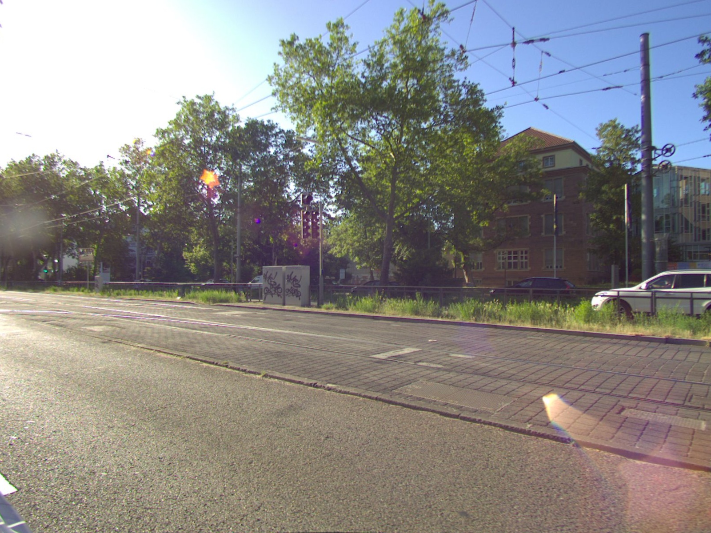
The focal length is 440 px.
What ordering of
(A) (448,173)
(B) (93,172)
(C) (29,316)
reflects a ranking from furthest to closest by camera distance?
(B) (93,172), (A) (448,173), (C) (29,316)

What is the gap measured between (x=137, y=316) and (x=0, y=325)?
11.5ft

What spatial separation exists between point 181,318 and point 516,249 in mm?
52493

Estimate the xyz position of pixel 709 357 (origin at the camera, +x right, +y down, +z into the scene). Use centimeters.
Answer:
(568, 142, 745)

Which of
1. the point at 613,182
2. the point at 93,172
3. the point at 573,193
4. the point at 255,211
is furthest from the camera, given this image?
the point at 93,172

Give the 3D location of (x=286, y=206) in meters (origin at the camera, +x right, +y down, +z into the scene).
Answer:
(-5.37, -4.52, 33.97)

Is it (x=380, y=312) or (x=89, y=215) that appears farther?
(x=89, y=215)

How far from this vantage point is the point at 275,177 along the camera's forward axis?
3430 centimetres

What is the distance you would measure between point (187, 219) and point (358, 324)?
37.5 m

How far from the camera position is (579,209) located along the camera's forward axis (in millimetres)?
54226

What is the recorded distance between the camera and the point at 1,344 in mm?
8532

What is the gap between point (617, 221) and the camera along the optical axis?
43203 mm

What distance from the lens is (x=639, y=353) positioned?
7868 millimetres

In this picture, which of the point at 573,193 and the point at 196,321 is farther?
the point at 573,193

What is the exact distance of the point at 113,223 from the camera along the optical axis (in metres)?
63.9

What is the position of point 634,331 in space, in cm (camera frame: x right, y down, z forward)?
(591, 133, 976)

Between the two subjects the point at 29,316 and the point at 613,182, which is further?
the point at 613,182

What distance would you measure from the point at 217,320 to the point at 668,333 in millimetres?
10919

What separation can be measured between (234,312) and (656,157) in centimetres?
1919

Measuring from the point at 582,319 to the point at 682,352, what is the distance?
319cm

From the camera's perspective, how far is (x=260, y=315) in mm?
14492

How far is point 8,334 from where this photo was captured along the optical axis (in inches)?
383

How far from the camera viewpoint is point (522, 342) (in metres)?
8.79
